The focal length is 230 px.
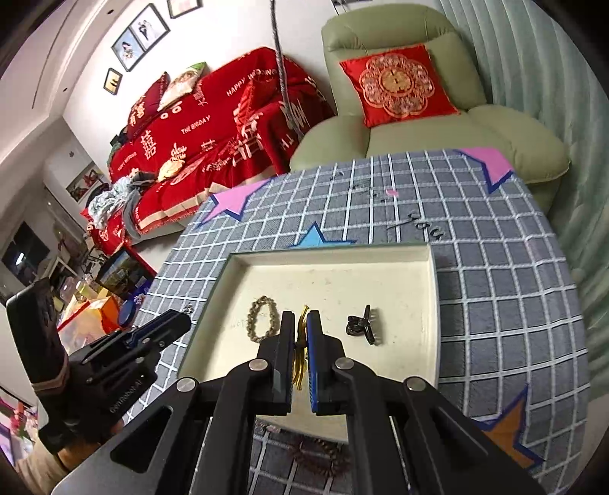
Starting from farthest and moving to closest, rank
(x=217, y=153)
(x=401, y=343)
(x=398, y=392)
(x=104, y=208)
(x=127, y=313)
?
(x=104, y=208) → (x=217, y=153) → (x=127, y=313) → (x=401, y=343) → (x=398, y=392)

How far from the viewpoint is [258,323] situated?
29.7 centimetres

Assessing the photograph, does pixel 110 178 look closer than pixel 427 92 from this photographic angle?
No

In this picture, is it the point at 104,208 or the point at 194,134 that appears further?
the point at 104,208

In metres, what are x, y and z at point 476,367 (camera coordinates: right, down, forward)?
(0.175, 0.105, 0.163)

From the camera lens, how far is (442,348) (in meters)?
0.19

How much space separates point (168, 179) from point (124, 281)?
44.54 inches

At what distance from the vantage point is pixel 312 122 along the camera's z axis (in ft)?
3.62

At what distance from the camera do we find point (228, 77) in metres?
1.17

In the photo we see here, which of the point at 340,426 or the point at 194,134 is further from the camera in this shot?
the point at 194,134

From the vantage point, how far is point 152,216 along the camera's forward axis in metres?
1.42

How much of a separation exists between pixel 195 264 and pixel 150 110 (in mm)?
1875

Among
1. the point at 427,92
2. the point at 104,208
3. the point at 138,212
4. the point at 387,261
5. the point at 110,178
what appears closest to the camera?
the point at 387,261

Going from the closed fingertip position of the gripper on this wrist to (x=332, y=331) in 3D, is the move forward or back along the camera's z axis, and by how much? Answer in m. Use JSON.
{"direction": "forward", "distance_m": 0.124}

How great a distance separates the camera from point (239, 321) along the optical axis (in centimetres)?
31.2

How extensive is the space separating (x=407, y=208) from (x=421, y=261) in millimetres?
104

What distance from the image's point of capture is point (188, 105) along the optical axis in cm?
134.0

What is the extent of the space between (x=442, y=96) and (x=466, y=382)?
1.00 metres

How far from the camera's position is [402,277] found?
26.0 centimetres

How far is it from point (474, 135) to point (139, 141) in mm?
2505

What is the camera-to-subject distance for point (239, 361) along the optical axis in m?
0.27

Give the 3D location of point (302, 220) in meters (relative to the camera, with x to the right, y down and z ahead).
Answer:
(0.008, -0.069, 0.399)

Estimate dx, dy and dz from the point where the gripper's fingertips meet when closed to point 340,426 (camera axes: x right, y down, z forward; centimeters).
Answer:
(3.9, 12.2, 5.1)

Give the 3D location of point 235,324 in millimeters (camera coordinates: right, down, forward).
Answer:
(-88, 90, 312)

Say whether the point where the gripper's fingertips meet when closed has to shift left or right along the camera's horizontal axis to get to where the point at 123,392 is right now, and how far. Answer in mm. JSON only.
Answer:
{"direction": "left", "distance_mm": 113}

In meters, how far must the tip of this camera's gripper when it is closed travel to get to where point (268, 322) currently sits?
0.17

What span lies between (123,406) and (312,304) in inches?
9.17
